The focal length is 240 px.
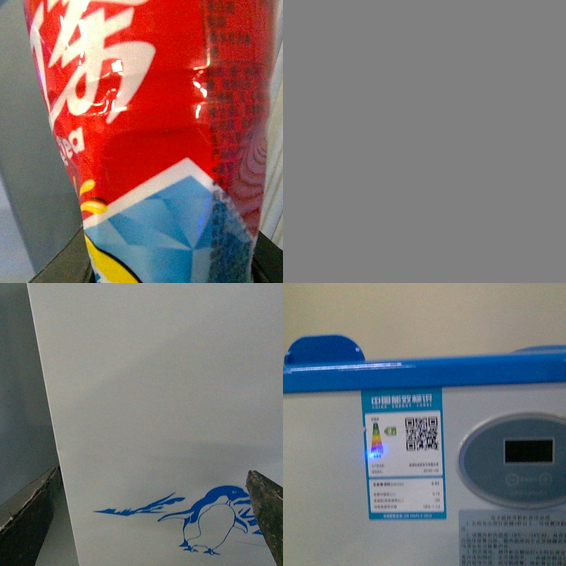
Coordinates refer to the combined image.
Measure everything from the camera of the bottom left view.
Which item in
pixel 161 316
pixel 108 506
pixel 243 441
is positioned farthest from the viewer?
pixel 108 506

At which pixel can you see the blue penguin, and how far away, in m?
(212, 525), 0.275 m

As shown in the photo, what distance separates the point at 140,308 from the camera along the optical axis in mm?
168

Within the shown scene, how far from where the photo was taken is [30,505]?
73mm

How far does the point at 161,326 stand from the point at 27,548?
0.158 metres

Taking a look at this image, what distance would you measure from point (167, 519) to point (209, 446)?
0.372 ft

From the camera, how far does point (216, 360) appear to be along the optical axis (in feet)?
0.593

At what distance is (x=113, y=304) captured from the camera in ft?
0.551

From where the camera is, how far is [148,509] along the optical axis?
0.272 m

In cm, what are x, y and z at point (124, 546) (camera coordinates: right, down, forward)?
(-2.4, 16.5, 31.3)

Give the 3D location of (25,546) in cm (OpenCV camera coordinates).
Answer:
(-3.7, 3.9, 7.3)

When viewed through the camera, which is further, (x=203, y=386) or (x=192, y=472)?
(x=192, y=472)

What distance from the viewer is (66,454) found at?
0.244 metres

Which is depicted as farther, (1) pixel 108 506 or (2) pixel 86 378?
(1) pixel 108 506

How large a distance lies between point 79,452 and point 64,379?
0.079 m

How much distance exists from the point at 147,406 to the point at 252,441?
0.325 ft

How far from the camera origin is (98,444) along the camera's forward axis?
23.2cm

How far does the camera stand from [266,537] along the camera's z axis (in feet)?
0.289
